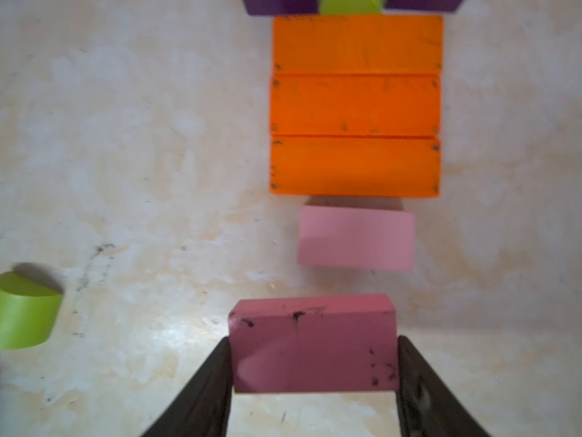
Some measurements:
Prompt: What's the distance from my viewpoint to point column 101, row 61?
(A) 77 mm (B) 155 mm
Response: B

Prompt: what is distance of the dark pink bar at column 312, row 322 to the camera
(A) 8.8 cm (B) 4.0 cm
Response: A

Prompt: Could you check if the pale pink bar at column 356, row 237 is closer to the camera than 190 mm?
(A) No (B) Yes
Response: B

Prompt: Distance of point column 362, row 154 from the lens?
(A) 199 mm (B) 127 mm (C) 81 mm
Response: B

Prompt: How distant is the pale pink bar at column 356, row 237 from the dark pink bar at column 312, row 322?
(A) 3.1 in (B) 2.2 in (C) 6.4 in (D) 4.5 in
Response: B

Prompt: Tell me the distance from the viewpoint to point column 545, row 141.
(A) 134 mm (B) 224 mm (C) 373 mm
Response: A

